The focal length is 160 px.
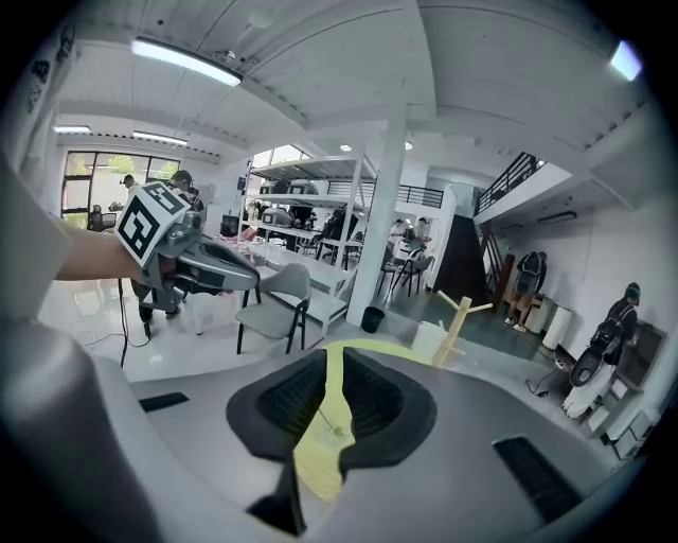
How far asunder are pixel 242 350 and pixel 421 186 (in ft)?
25.005

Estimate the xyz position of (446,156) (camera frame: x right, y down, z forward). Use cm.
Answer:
(408.4, -428.6, 462.6)

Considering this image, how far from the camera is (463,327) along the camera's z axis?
1827 millimetres

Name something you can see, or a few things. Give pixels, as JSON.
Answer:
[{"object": "thin spoon", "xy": [328, 423]}]

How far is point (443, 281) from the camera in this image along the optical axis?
10.698 ft

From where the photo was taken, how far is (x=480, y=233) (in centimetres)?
422.6

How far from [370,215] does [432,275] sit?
7.572 feet

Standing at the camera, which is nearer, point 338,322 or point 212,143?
point 338,322

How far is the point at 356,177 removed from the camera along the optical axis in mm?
1342

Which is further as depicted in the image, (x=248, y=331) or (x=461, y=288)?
(x=461, y=288)

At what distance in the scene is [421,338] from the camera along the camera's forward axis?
1.498 metres

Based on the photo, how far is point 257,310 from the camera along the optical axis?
1.151 meters

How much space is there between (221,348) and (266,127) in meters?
3.564

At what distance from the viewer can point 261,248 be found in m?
2.409

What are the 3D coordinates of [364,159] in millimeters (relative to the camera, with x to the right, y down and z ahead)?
(263, -1096, 1401)

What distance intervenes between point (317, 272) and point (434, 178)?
725.8cm

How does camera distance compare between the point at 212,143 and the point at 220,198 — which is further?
the point at 220,198

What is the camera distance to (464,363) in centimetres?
152.5
